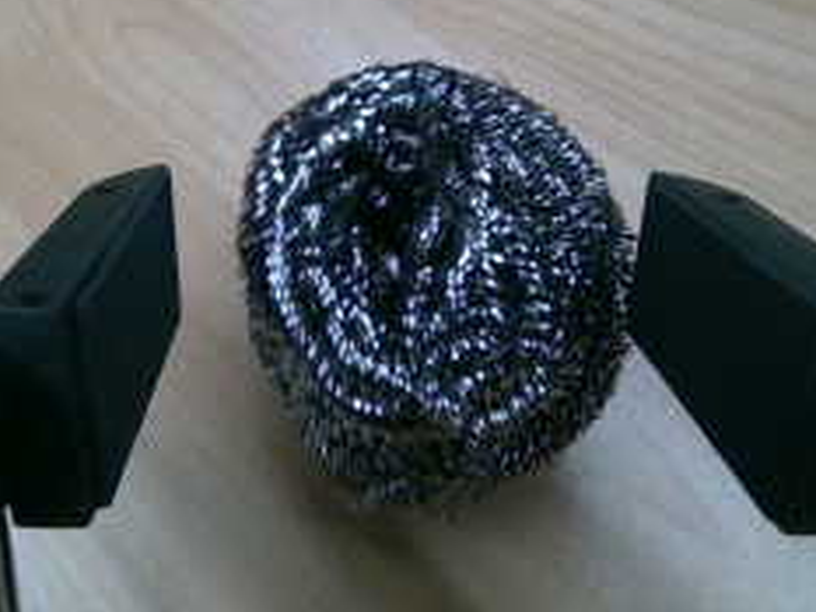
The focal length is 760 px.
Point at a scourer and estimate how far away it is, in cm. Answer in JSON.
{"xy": [439, 239], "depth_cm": 8.6}
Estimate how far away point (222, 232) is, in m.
0.147
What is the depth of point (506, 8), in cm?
17.3
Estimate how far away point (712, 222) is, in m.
0.084
